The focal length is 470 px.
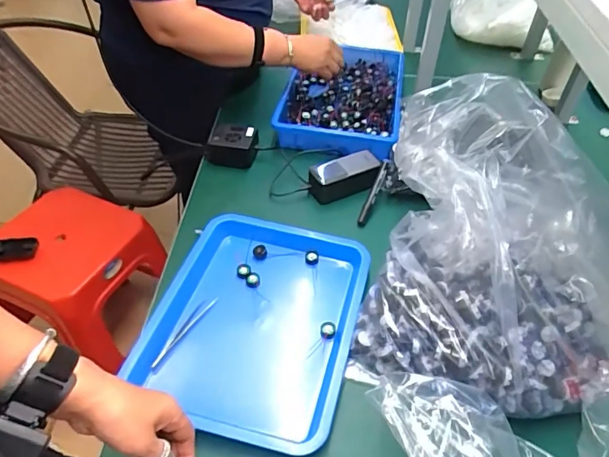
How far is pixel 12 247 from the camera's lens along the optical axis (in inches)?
42.28

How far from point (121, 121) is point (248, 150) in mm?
928

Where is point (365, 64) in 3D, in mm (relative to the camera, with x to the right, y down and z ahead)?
(153, -410, 1166)

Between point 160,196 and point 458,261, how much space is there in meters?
1.03

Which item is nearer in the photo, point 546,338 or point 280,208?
point 546,338

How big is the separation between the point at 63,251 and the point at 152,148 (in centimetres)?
54.3

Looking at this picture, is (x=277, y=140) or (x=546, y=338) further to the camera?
(x=277, y=140)

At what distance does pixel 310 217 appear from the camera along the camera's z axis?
32.94 inches

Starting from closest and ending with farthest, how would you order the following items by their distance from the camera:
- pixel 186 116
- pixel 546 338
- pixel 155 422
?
pixel 155 422, pixel 546 338, pixel 186 116

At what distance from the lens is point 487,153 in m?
0.56

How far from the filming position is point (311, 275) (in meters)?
0.74

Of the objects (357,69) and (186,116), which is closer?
(357,69)

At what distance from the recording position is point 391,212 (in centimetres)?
85.2

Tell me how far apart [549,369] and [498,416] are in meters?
0.10

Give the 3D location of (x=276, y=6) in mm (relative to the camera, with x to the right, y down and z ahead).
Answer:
(-83, -678, 1442)

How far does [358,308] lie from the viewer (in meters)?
0.66

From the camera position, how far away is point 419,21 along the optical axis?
125.3 cm

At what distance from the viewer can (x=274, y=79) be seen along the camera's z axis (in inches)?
42.62

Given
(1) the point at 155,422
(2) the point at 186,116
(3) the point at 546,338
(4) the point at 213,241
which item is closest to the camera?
(1) the point at 155,422

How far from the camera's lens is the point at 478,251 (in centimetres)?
61.1

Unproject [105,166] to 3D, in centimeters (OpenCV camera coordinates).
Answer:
(-72.2, -22.5, 176.5)

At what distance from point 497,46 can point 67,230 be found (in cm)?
127.6

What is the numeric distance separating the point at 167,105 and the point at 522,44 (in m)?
1.02
